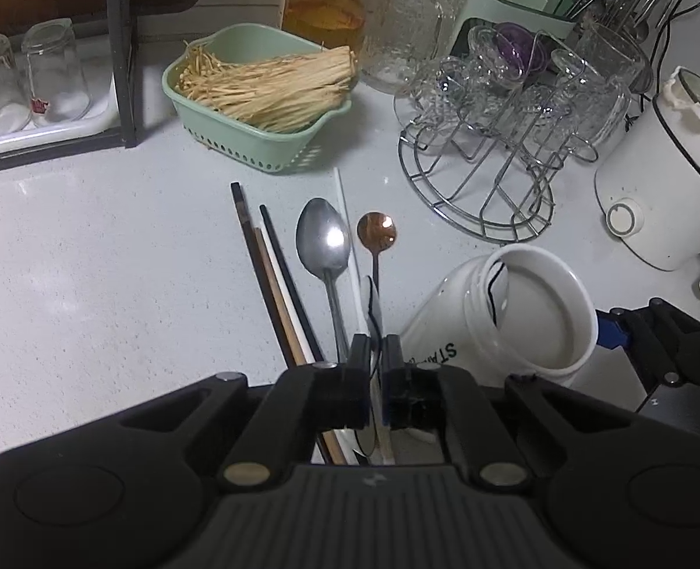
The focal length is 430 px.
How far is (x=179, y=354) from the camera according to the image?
0.26 metres

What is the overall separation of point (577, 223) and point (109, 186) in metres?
0.45

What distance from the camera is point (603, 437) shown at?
66 millimetres

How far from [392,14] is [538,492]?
17.05 inches

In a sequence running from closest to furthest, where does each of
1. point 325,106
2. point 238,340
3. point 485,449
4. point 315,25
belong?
point 485,449 < point 238,340 < point 325,106 < point 315,25

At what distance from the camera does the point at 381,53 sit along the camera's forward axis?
40.8 cm

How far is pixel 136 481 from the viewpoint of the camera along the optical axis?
58 millimetres

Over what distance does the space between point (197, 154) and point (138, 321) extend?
155 mm

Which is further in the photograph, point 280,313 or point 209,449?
point 280,313

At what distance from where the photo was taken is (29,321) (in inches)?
9.39

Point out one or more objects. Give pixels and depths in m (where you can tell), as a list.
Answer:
- white chopstick [353, 260]: 0.322 m
- white electric pot [686, 169]: 0.316 m
- flat grey ladle-like utensil [372, 321]
- copper spoon [376, 233]: 0.337 m
- steel spoon [325, 245]: 0.303 m
- wire glass rack [500, 140]

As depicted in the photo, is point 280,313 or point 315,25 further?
point 315,25

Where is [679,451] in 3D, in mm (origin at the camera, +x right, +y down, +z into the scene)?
(57, 31, 56)

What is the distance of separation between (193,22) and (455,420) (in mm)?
493

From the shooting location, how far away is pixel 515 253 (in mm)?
205

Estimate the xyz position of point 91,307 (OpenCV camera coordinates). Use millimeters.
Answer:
(-175, 19, 258)

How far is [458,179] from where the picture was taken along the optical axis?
1.310ft

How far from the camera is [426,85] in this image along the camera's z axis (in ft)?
1.10
